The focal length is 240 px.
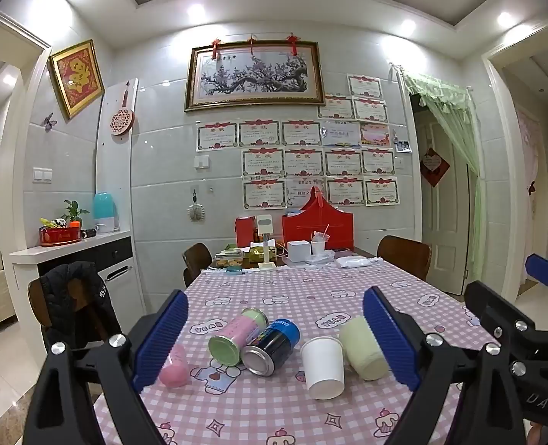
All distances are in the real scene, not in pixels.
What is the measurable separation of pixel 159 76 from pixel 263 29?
887 millimetres

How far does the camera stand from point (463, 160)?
171.3 centimetres

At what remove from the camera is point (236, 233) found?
1.511 metres

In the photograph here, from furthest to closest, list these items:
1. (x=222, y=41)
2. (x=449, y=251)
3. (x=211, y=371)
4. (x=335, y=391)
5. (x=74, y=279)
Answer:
(x=449, y=251)
(x=222, y=41)
(x=74, y=279)
(x=211, y=371)
(x=335, y=391)

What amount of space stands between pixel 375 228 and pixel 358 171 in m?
0.414

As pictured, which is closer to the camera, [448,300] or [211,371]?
[211,371]

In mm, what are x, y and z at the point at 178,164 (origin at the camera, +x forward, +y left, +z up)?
(1462, 642, 389)

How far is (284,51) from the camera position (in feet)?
4.624

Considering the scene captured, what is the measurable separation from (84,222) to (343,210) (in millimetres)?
1750

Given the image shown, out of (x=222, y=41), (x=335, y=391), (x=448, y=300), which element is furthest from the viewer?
(x=222, y=41)

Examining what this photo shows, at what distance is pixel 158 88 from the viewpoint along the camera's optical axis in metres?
1.407

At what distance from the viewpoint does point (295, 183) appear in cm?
150.2

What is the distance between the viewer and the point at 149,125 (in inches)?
56.29

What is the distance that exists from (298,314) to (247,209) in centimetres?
100.6

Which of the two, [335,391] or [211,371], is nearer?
[335,391]

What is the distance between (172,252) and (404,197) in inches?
66.77

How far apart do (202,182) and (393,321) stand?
151.8 centimetres

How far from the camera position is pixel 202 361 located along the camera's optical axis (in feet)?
1.236

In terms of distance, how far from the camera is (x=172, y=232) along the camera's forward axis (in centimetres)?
149.3

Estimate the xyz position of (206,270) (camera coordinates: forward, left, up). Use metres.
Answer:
(0.987, 0.293, -0.208)

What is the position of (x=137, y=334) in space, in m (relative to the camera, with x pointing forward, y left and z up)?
(0.071, 0.052, -0.042)

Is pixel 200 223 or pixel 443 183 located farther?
pixel 443 183

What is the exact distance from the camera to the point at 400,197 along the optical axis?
1536 millimetres
